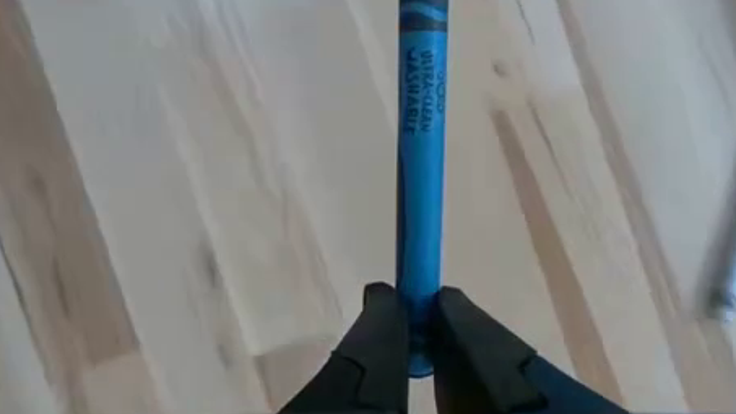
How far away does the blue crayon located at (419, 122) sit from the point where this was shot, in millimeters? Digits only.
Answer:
93
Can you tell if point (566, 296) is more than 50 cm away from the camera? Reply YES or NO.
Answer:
NO
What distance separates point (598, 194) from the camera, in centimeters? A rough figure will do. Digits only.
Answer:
23
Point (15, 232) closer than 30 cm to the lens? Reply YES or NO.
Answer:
YES
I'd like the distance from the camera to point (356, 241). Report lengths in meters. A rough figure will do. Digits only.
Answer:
0.23
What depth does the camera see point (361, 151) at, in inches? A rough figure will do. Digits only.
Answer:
9
